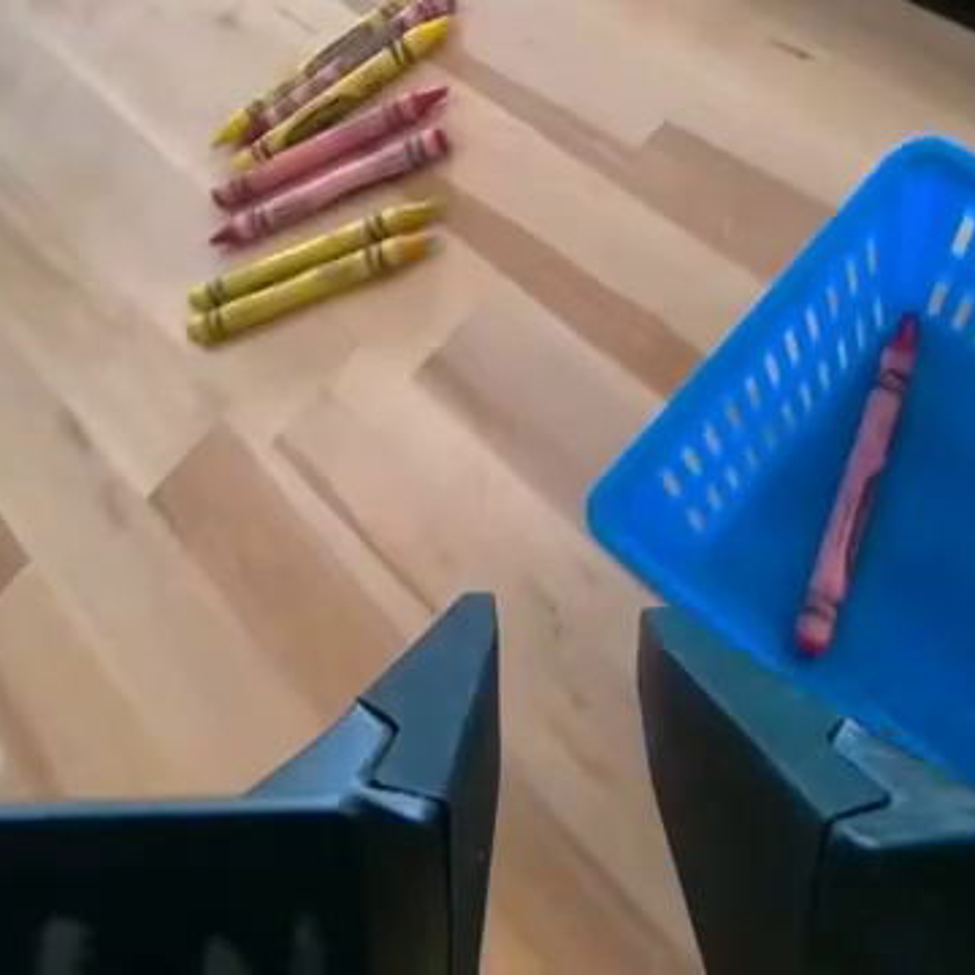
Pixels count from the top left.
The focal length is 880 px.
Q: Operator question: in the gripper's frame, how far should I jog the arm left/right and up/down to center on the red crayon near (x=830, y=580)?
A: right: 6.8 centimetres and down: 4.1 centimetres
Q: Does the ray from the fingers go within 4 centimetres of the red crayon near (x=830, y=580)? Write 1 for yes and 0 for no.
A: 0
